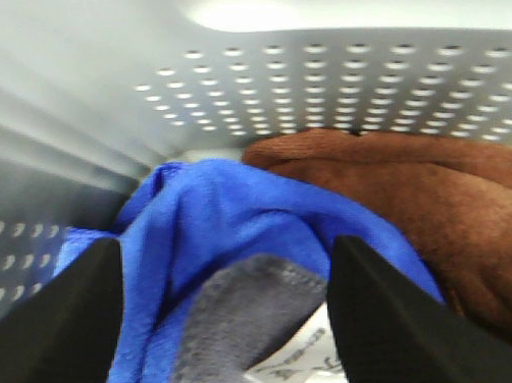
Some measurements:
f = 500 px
Operator: From this vantage point, how far off is the grey basket seen at (53, 53)? Answer in mm.
Robot: 122
Operator: Which way should I jog the tool to line it up with the brown cloth seen at (429, 206), left or right?
Robot: right
Operator: lateral delta fingertips to the grey basket seen at (53, 53)
Answer in mm. Count right as positive.
Robot: -41
Operator: How much more must the gripper move forward for its fingers to be level with the blue cloth seen at (206, 215)? Answer in mm.
Robot: 37
Operator: Approach-axis distance from fingertips to the brown cloth seen at (429, 206), please. Answer in mm.
Robot: 55
Operator: How far does the hand have to reach forward to get level with the grey towel seen at (225, 332)? Answer in mm.
Robot: 10
Operator: how far to strafe and how far to raise or lower to aim at the grey towel seen at (225, 332)
Answer in mm. Use signs: + is right and up.
Robot: (+1, -27)
